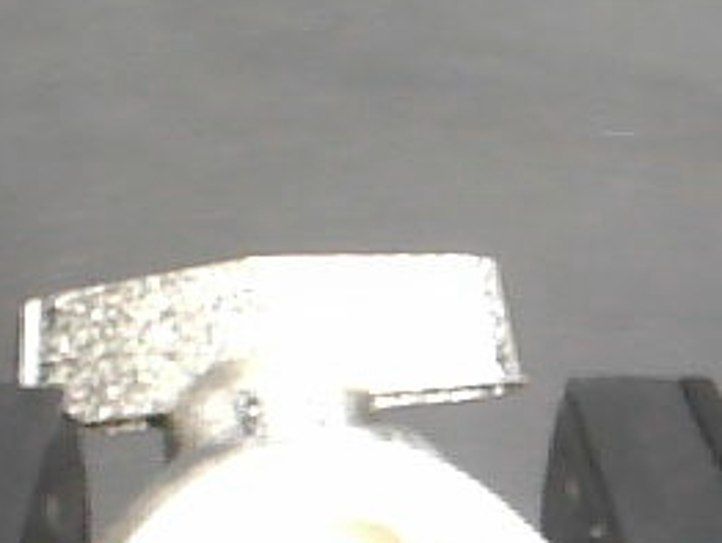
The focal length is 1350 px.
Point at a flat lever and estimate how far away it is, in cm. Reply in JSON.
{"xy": [274, 332], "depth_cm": 14.6}
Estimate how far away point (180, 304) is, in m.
0.150
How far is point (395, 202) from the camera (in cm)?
54.8
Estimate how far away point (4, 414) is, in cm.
11.2
